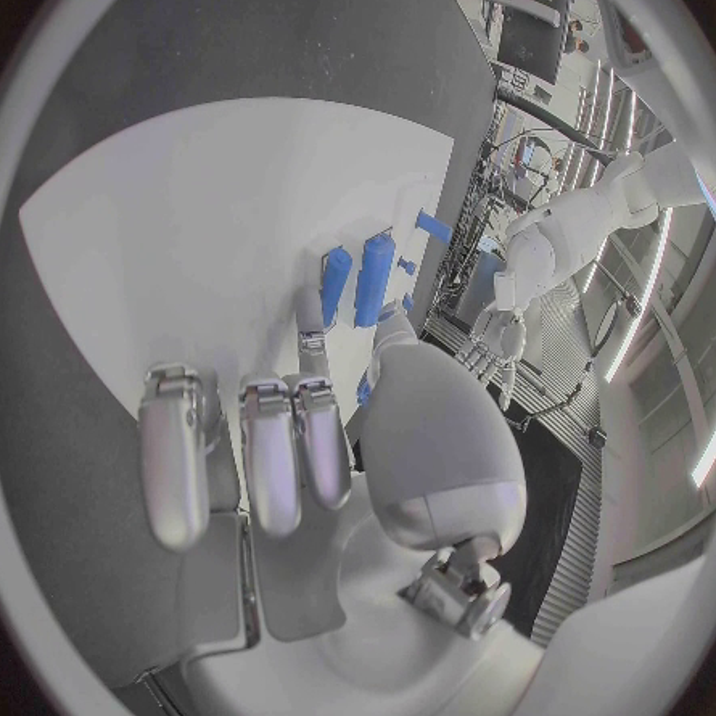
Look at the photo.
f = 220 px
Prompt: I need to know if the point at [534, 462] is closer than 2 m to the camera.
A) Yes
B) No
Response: A

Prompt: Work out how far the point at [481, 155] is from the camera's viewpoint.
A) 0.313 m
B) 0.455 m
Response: B

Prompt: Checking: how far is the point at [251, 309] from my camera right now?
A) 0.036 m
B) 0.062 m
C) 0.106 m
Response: C

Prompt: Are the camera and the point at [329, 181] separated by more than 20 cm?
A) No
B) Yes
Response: A

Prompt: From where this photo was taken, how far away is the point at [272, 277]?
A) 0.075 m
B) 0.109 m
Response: B

